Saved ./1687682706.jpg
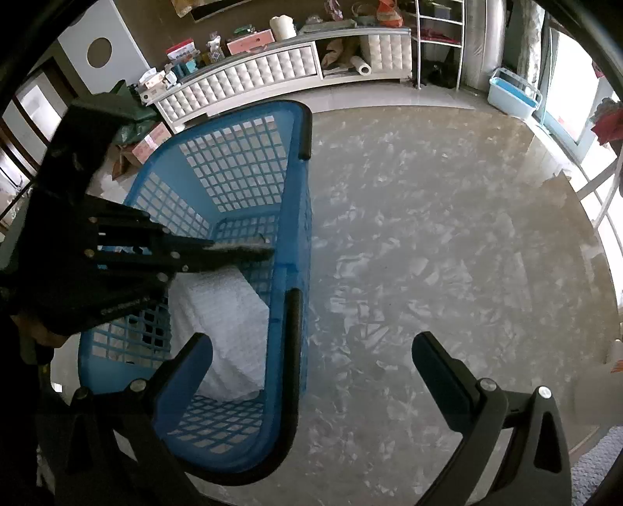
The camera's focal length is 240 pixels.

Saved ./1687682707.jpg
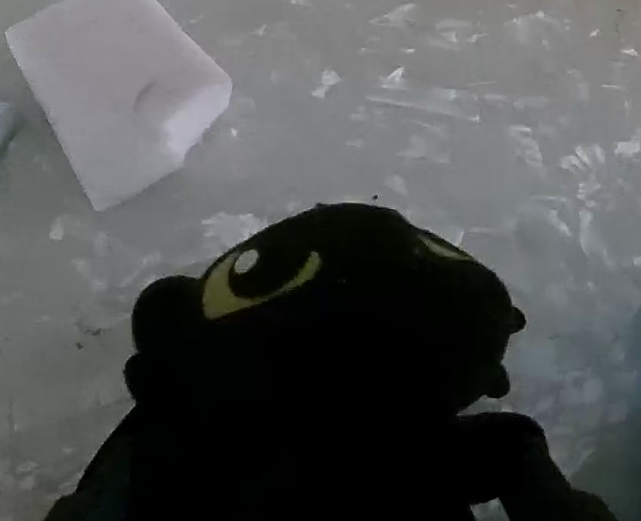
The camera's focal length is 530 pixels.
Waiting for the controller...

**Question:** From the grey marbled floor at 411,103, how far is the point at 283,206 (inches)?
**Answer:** 2.5 inches

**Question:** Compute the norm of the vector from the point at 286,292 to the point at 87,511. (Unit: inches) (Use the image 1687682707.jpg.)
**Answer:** 2.1 inches

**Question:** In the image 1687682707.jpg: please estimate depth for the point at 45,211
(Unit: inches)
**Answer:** 6.3 inches

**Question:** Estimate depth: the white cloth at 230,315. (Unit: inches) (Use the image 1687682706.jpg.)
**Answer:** 7.8 inches

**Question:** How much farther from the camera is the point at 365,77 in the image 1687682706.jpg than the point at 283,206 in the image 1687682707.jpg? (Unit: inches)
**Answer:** 39.0 inches

